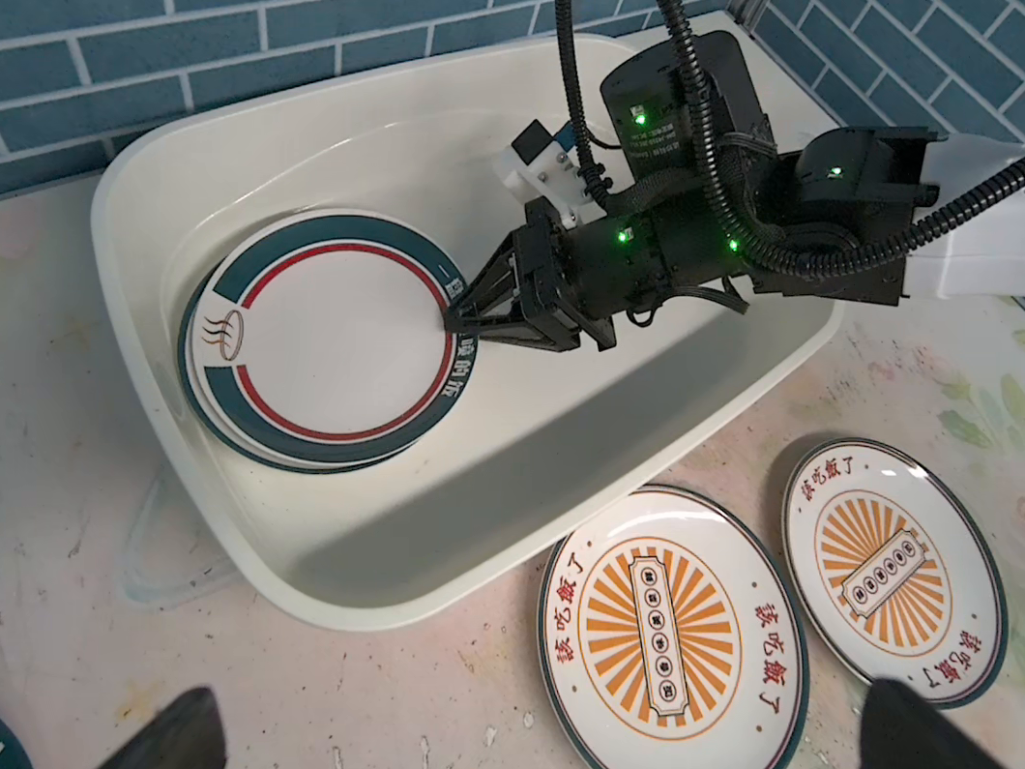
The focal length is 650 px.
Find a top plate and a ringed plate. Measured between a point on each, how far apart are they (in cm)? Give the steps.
Top plate: pixel (327, 369), depth ≈ 42.5 cm
Ringed plate: pixel (669, 631), depth ≈ 42.2 cm
Difference across the image ≈ 27.3 cm
Depth difference = 42.5 − 42.2 = 0.3 cm
Distance = √(difference across the image² + depth difference²) = √(27.3² + 0.3²) = 27.3 cm
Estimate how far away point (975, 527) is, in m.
0.514
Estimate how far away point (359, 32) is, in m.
0.551
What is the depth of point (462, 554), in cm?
40.3
